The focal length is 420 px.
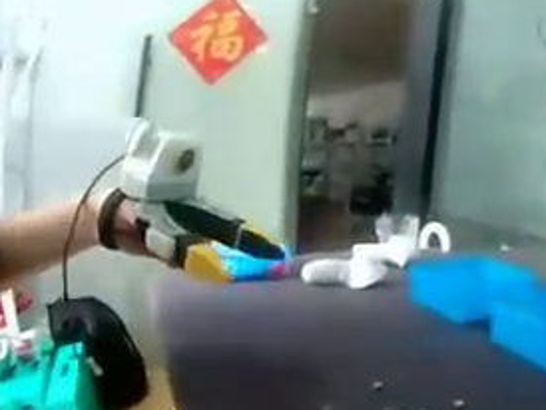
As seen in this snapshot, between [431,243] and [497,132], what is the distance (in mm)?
326

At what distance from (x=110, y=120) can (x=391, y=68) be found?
3.883ft

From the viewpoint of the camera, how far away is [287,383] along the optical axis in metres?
0.37

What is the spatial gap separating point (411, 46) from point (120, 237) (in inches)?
36.77

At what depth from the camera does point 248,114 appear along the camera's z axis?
1876 millimetres

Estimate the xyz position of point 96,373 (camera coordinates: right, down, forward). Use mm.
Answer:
(-750, 590, 1490)

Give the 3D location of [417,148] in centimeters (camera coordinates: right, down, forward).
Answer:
(36.0, -15.2, 103.3)

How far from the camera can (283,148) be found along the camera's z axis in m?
1.93

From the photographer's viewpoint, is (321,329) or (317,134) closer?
(321,329)

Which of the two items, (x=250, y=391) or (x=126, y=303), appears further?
(x=126, y=303)

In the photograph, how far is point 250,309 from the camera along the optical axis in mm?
560

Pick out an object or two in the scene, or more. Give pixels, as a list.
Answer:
- green box (34, 407)

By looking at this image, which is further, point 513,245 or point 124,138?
point 124,138

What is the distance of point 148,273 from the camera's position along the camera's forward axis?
186.1cm

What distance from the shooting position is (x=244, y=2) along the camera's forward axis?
5.879 feet

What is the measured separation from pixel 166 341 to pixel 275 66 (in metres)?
1.60

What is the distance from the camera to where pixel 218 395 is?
1.154ft

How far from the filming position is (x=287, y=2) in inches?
71.91
